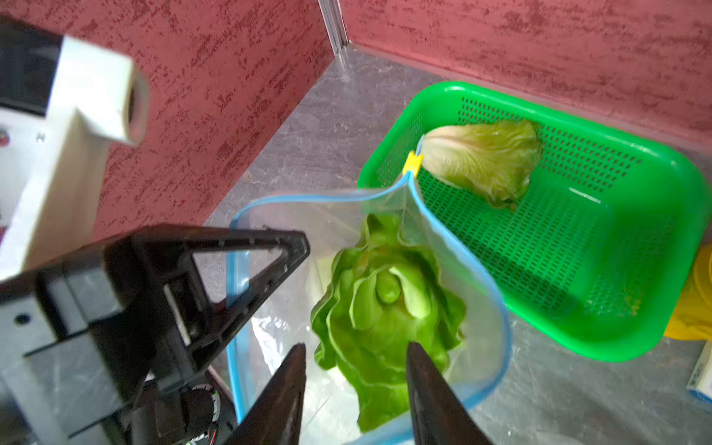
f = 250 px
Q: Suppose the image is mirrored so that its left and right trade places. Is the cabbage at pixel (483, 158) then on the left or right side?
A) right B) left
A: B) left
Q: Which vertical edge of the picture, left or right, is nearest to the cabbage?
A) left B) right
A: B) right
